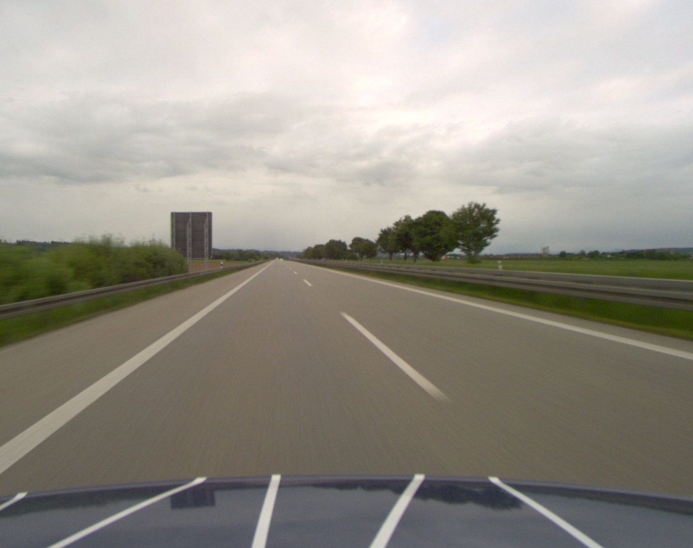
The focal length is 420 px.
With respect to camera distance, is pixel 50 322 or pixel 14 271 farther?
pixel 14 271

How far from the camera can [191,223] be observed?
4332 centimetres

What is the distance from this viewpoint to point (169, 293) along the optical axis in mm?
19410

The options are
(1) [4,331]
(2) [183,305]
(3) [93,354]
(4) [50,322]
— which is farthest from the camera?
(2) [183,305]

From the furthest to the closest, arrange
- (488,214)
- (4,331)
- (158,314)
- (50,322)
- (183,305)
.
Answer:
(488,214) > (183,305) > (158,314) > (50,322) > (4,331)

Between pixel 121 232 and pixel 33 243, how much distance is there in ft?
29.6

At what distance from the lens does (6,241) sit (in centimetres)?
1479

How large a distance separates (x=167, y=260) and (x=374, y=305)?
2031 cm

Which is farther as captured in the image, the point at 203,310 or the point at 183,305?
the point at 183,305

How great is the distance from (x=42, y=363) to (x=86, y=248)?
17774 mm

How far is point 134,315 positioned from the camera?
12.2 m

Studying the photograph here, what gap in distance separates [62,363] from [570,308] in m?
11.6

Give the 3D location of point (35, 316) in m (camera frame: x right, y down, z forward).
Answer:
(-7.15, 1.00, 8.72)

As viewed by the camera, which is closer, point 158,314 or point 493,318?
point 493,318

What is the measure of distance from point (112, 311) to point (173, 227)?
31667mm

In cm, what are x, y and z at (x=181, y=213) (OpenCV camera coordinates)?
(-1786, -648, 4316)

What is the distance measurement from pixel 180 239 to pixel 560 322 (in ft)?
132

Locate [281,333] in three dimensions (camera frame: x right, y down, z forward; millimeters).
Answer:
(-1479, 1296, 9200)

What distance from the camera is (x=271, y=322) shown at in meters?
10.8

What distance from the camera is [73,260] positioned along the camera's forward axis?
1890 centimetres

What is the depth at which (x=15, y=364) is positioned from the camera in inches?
253

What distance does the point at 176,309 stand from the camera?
13.5m

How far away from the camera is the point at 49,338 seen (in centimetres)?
859
